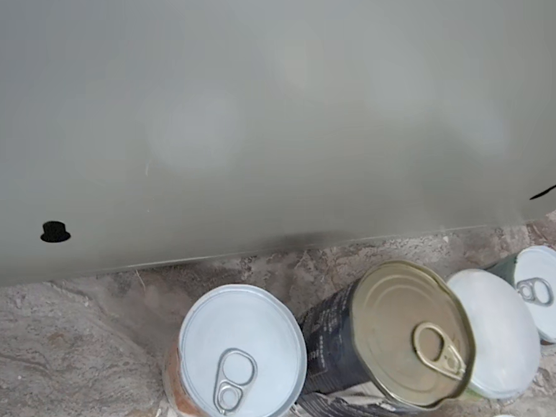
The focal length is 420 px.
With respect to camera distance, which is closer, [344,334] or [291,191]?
[344,334]

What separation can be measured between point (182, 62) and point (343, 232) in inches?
8.35

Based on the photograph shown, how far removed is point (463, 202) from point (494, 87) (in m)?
0.147

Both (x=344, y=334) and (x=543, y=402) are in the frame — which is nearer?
(x=344, y=334)

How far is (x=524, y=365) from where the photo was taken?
0.859 ft

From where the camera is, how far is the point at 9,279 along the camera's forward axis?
235 millimetres

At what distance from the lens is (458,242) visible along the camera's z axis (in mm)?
418

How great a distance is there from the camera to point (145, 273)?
0.282 m

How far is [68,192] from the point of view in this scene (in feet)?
0.598

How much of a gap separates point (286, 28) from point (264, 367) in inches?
6.13

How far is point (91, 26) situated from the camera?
122 millimetres

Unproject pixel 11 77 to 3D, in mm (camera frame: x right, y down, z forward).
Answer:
(-81, -36, 126)

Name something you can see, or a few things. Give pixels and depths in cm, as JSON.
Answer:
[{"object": "orange-labelled can", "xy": [239, 353], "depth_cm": 22.1}, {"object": "navy can", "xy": [391, 333], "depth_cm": 21.2}]

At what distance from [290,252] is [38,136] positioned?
219 millimetres

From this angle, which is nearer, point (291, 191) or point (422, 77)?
point (422, 77)

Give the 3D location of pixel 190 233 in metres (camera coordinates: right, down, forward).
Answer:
(-0.055, 0.016, 0.254)

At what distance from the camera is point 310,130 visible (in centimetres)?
19.9

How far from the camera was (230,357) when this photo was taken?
21.8 cm
